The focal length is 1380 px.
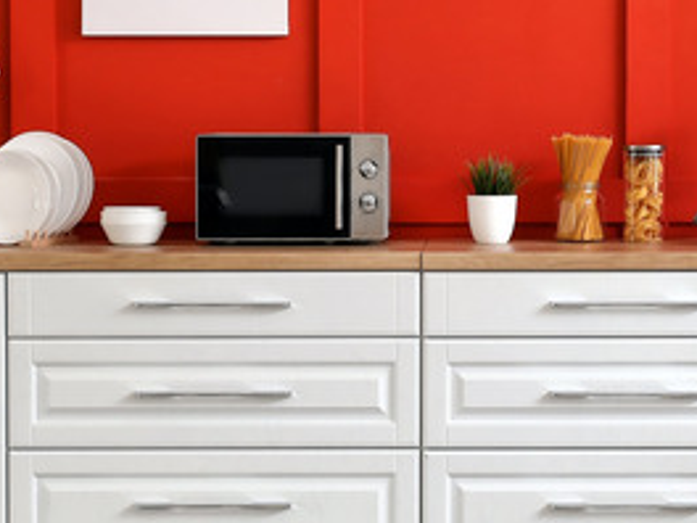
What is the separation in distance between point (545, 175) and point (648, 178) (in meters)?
0.29

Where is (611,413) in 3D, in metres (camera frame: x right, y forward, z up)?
(0.56, 2.90, -0.32)

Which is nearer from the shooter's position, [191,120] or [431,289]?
[431,289]

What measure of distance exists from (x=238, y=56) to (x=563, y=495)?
134 cm

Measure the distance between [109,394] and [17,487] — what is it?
0.27m

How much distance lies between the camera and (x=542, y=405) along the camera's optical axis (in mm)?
2906

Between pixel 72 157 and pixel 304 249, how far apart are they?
677mm

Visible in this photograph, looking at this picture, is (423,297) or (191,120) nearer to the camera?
(423,297)

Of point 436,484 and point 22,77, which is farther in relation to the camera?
point 22,77

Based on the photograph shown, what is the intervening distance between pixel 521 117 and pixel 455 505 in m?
1.00

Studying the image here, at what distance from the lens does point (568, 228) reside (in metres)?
3.21

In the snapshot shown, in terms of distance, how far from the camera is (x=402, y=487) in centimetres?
294

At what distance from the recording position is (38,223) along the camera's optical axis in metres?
3.19

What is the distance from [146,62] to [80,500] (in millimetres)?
1087

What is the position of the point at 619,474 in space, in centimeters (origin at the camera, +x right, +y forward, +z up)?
(57, 290, -45)

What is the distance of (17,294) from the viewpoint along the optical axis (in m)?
3.00

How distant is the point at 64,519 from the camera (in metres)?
3.02

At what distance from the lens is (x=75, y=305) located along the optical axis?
299 centimetres

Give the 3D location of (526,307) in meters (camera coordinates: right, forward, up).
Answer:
(0.38, 2.90, -0.10)

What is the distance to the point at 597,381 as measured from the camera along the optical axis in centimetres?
289

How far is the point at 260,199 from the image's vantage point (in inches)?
124
